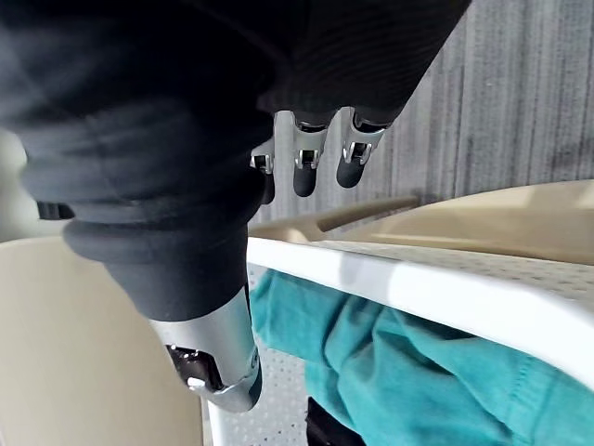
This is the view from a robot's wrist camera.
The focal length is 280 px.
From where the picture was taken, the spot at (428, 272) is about one hundred millimetres away.
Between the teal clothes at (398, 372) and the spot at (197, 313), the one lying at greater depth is the teal clothes at (398, 372).
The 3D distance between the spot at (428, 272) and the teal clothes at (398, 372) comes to ninety-two millimetres.
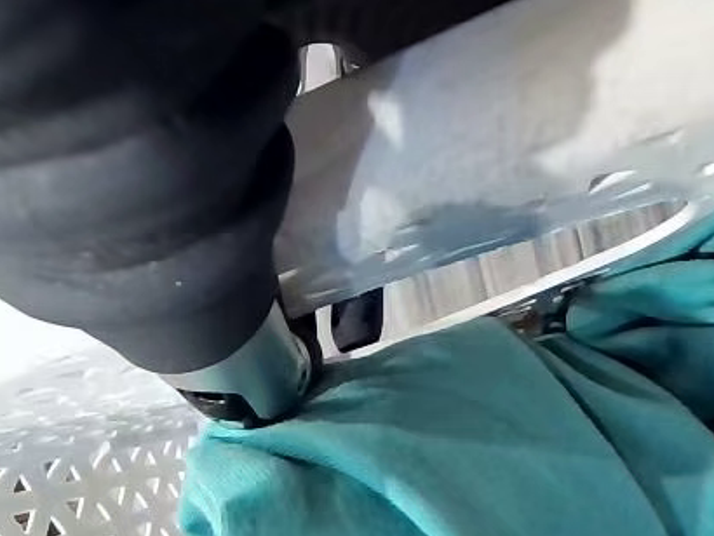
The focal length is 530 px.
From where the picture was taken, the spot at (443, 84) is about seventy-five millimetres away.
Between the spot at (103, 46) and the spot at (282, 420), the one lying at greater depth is the spot at (282, 420).
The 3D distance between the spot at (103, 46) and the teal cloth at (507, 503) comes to ninety millimetres.
